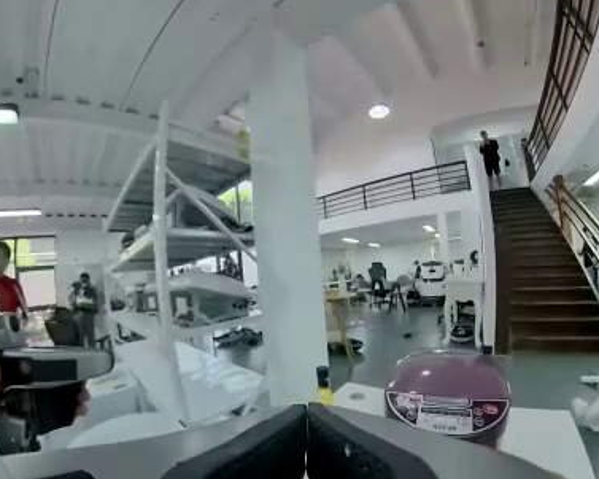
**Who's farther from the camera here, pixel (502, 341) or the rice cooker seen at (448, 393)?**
pixel (502, 341)

